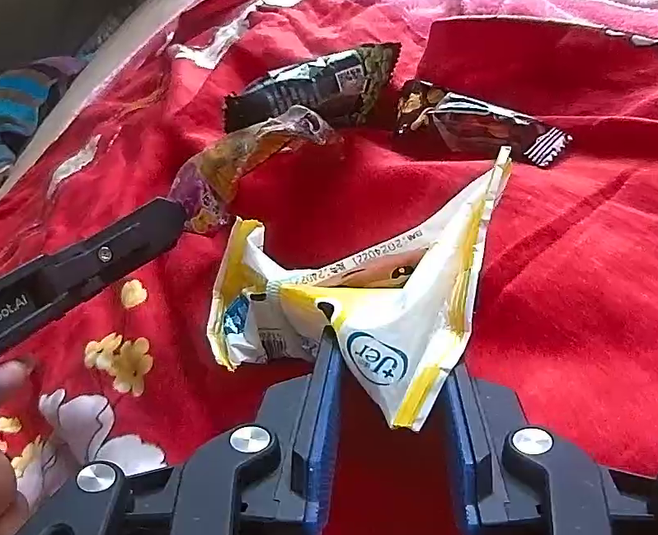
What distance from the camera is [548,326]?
12.6 cm

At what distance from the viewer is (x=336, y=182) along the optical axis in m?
0.205

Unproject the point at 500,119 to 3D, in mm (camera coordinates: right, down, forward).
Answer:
(64, -55, 177)

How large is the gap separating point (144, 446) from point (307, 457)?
128mm

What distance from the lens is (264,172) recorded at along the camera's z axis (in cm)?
23.1

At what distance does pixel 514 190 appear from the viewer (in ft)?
0.515

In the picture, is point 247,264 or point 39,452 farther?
point 39,452

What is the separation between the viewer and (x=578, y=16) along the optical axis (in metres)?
0.195

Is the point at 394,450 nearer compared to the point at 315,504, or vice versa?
the point at 315,504

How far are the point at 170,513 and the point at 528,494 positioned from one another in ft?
0.184

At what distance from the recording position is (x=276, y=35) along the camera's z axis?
277mm

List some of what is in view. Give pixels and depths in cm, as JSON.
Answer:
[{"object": "gold wrapper", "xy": [237, 165], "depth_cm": 18.4}, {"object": "white-and-yellow wrapper", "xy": [361, 305], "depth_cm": 11.8}, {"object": "red blanket", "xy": [641, 255], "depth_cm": 12.2}]

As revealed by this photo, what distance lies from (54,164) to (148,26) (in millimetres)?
683

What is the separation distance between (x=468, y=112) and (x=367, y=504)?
0.143 meters

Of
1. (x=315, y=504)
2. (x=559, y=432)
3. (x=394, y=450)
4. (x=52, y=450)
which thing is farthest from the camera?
(x=52, y=450)

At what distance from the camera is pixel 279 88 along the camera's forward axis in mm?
174

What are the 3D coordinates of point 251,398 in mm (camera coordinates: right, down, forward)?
(-27, 45, 170)

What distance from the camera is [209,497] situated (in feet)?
0.226
